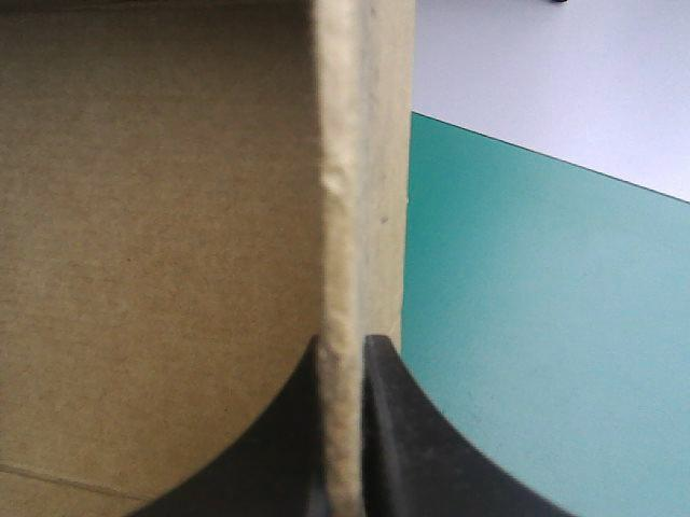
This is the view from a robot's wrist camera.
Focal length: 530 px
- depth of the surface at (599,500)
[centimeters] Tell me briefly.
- Roughly 37.5 centimeters.
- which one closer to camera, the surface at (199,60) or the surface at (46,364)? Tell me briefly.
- Should be the surface at (199,60).
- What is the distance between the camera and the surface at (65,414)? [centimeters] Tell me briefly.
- Somewhere near 22.2 centimeters.
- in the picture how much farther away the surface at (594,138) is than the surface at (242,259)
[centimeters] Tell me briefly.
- Depth difference is 34.4 centimeters.
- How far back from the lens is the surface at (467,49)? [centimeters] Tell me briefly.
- Approximately 63.4 centimeters.
